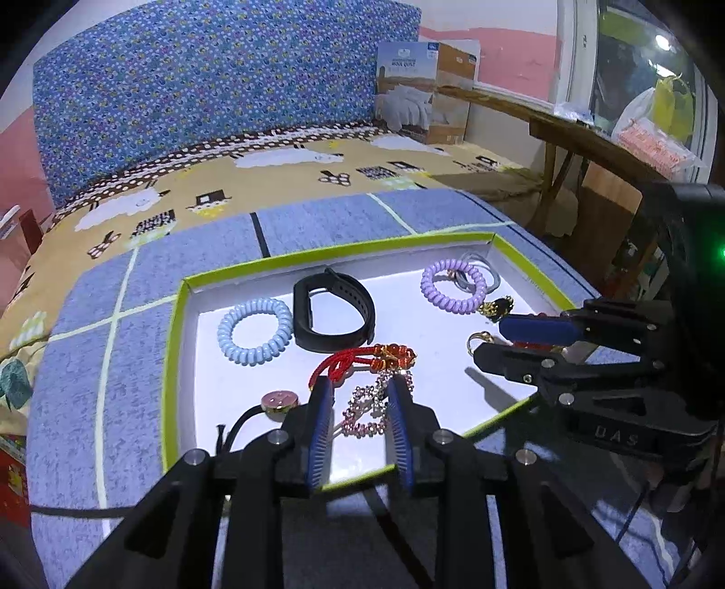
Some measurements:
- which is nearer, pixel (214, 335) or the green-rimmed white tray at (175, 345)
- the green-rimmed white tray at (175, 345)
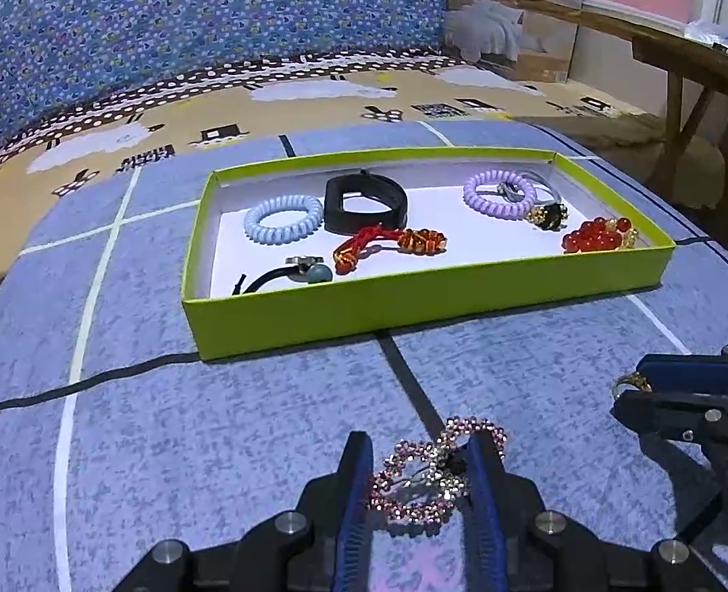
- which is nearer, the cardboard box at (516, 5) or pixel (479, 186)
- pixel (479, 186)
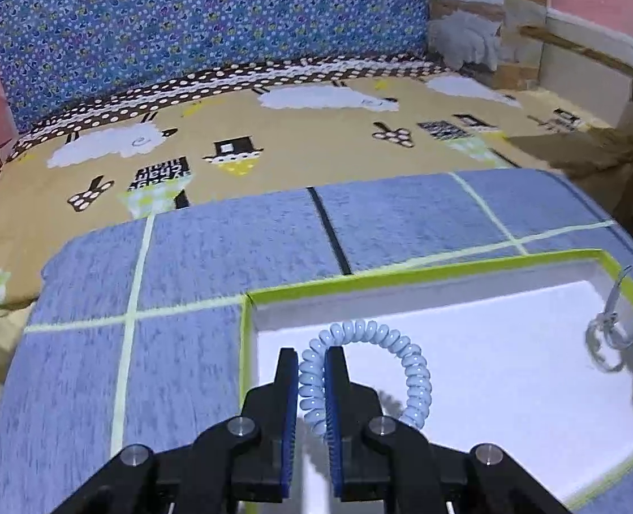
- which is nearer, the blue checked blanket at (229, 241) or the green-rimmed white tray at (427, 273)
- the green-rimmed white tray
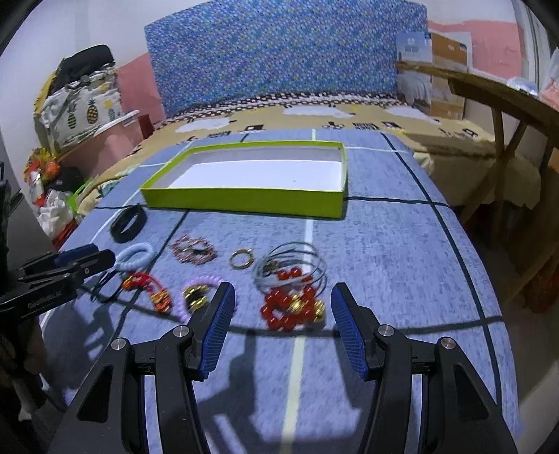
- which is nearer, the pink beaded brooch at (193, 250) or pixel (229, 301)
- pixel (229, 301)
